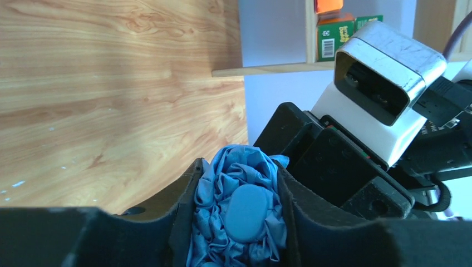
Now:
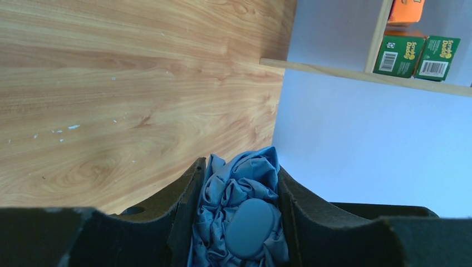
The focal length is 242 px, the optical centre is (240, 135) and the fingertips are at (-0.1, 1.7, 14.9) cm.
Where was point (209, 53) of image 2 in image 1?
[151, 80]
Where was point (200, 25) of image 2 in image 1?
[135, 58]
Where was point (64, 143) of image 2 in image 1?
[11, 201]
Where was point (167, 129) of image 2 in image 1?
[124, 162]
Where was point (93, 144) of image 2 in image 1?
[45, 195]
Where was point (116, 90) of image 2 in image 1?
[57, 139]
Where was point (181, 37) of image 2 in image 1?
[117, 74]
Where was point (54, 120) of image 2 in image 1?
out of view
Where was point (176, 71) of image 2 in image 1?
[120, 106]
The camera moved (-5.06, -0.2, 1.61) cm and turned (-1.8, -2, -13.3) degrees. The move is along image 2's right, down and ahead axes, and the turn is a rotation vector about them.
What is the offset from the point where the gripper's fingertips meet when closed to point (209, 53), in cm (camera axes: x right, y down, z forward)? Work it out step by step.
Same point in image 1: (151, 80)
Lens distortion: small
With the camera's turn undone = (151, 80) rotated by (1.8, 2, 13.3) degrees = (175, 55)
Shift in x = 175 - 209 = -34 px
Pixels from centre = 175 - 240 = -65 px
Depth = (focal length * move right - pixels from centre * move ahead) / shift = (242 * (-5.06) - (-65) * 1.61) / (-34) = (-1224.52 - (-104.65)) / (-34) = -1119.87 / (-34) = 32.9 cm
Right of the camera ~ -4.3 cm
Down from the camera ~ -11.3 cm
From the fingertips = (right, down, depth) - fingertips = (-4.3, -11.3, 32.9) - (-0.1, 1.7, 14.9) = (-4.2, -13.0, 18.0) cm
Between the fingers? no
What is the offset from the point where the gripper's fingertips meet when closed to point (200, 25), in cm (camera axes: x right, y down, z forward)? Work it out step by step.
Same point in image 1: (135, 58)
Lens distortion: small
With the camera's turn undone = (135, 58) rotated by (1.8, 2, 13.3) degrees = (165, 29)
Shift in x = 165 - 200 = -35 px
Pixels from centre = 165 - 240 = -75 px
Depth = (focal length * move right - pixels from centre * move ahead) / shift = (242 * (-5.06) - (-75) * 1.61) / (-35) = (-1224.52 - (-120.75)) / (-35) = -1103.77 / (-35) = 31.5 cm
Right of the camera = (x - centre x) * depth / focal length = (200 - 240) * 31.5 / 242 = -5.2 cm
Down from the camera = (y - centre y) * depth / focal length = (25 - 135) * 31.5 / 242 = -14.3 cm
From the fingertips = (right, down, depth) - fingertips = (-5.2, -14.3, 31.5) - (-0.1, 1.7, 14.9) = (-5.1, -16.0, 16.6) cm
Between the fingers? no
